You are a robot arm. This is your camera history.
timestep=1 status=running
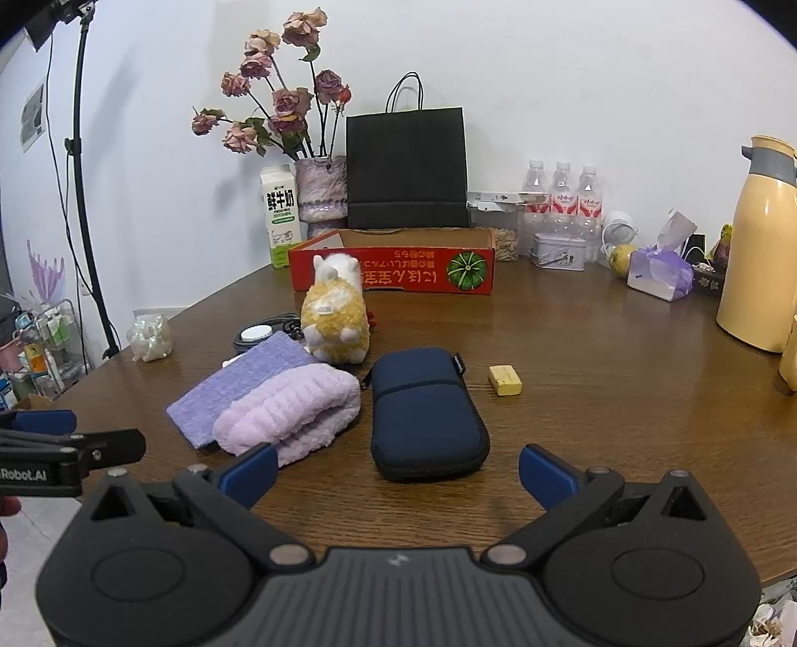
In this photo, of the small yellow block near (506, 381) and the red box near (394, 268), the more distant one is the red box.
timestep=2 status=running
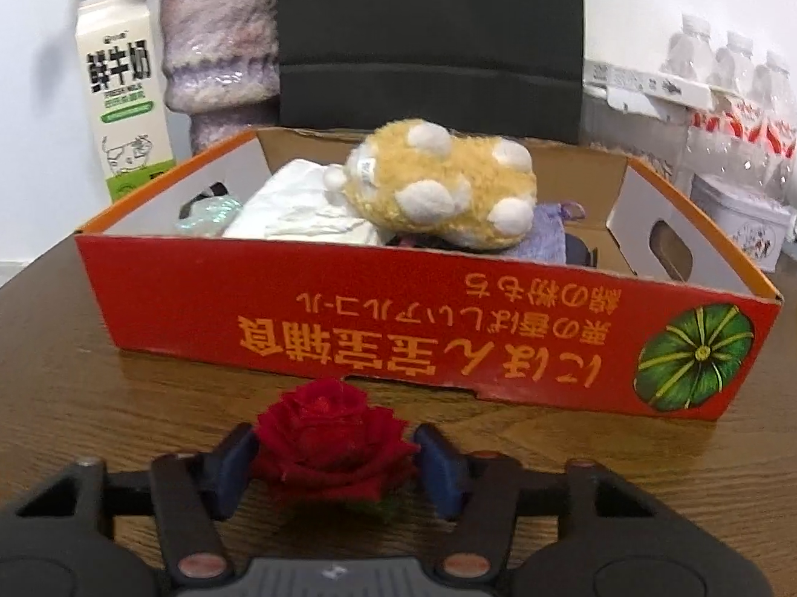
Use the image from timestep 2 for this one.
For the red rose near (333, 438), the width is 4.5 centimetres.
